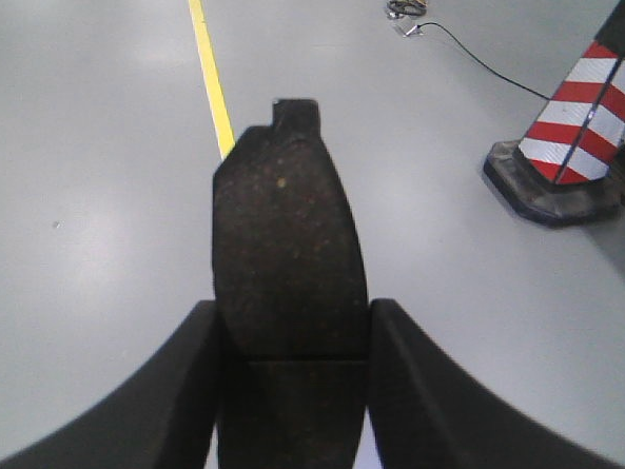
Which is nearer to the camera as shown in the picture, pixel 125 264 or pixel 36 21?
pixel 125 264

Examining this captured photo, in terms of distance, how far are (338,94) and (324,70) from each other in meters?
0.188

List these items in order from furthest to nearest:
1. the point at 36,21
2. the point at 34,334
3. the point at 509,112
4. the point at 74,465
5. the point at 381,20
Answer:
the point at 381,20
the point at 36,21
the point at 509,112
the point at 34,334
the point at 74,465

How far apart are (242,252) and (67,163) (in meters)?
1.682

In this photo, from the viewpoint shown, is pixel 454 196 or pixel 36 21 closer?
pixel 454 196

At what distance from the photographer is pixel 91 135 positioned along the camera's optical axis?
1.711 m

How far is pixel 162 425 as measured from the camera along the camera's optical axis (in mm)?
80

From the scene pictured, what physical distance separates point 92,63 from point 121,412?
2218 millimetres

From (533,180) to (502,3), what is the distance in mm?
1555

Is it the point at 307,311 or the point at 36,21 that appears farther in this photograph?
the point at 36,21

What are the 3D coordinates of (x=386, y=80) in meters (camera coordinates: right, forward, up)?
(0.304, 2.131, 0.637)

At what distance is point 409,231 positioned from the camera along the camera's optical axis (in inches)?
61.36

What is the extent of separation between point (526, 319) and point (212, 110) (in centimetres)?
124.1

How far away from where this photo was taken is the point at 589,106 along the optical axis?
1456 millimetres

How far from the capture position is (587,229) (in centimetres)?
164.3

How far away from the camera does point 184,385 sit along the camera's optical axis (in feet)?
0.306

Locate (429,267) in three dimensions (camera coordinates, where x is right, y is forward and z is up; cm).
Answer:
(32.6, 147.2, -9.1)

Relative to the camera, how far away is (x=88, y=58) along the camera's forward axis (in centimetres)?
203.3

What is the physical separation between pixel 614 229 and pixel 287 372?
70.82 inches

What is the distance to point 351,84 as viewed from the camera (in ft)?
6.846

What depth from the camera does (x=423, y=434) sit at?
0.286 ft

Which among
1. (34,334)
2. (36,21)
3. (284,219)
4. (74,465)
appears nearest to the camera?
(74,465)

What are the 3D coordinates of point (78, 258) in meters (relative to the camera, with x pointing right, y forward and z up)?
(-0.619, 1.368, -0.064)
